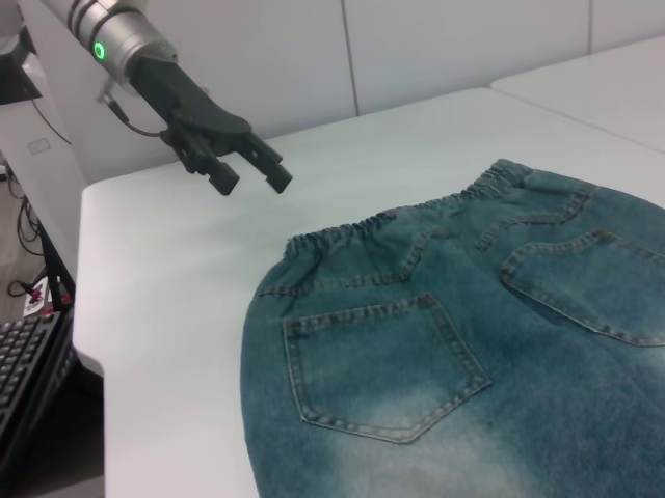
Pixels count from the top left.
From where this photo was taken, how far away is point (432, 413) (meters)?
0.373m
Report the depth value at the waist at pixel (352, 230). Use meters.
0.568m
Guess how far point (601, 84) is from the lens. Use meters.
0.837m
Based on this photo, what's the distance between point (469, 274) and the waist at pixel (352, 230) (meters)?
0.129m
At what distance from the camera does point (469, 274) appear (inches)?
18.9in
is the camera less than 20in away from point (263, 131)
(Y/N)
N
